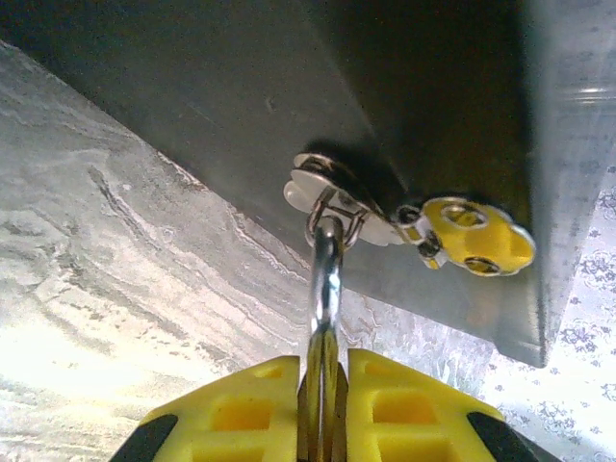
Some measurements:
<question>Tell me: the spot at pixel [234, 224] or the spot at pixel [346, 312], which is nearer the camera? Tell me briefly.</question>
<answer>The spot at pixel [234, 224] is closer.</answer>
<question>Which is nearer in depth, the spot at pixel [302, 245] or the spot at pixel [74, 134]? Tell me briefly.</question>
<answer>Closer: the spot at pixel [74, 134]</answer>
<question>Depth estimate for the spot at pixel [157, 365], please. Tell me briefly.</question>
<answer>Somewhere near 10.8 cm.</answer>
<question>between the spot at pixel [141, 264] and the spot at pixel [315, 377] which is further from camera
Tell me briefly.</question>
<answer>The spot at pixel [141, 264].</answer>
<question>How far is the spot at pixel [315, 377] to the spot at pixel [234, 224]? Tell me briefly.</question>
<answer>My estimate is 6.6 cm.</answer>
